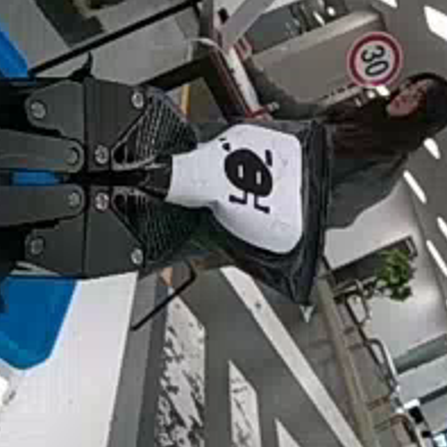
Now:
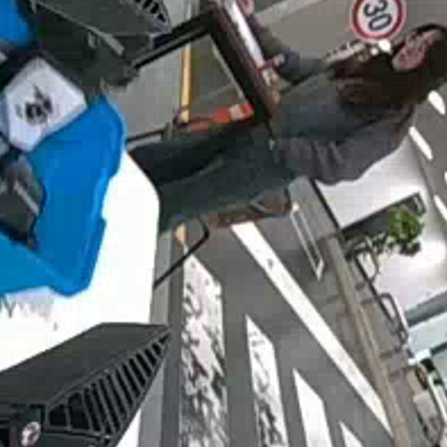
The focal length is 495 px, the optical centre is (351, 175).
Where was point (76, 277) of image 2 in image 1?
[34, 350]
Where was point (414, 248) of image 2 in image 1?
[404, 293]
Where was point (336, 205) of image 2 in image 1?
[328, 246]
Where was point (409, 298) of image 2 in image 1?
[399, 344]
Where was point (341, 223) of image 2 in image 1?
[332, 265]
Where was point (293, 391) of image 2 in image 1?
[275, 443]
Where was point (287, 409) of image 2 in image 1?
out of view
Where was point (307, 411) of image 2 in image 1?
out of view
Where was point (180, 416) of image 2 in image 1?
out of view
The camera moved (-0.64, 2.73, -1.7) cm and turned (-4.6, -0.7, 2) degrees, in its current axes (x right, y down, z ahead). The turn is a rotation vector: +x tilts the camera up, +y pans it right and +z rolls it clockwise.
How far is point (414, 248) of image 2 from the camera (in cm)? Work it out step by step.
Same point in image 1: (404, 293)
Lens distortion: small
With the camera's turn undone = (404, 293) rotated by (4.6, 0.7, -2) degrees = (413, 250)
Shift in y = 250 − 248 = 2 px, too small to triangulate
Depth by eye ≈ 854.2 cm
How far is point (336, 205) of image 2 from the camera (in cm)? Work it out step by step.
Same point in image 1: (328, 246)
Lens distortion: small
With the camera's turn undone = (328, 246) rotated by (4.6, 0.7, -2) degrees = (336, 206)
Shift in y = 206 − 205 = 1 px, too small to triangulate
Depth by eye ≈ 835.1 cm
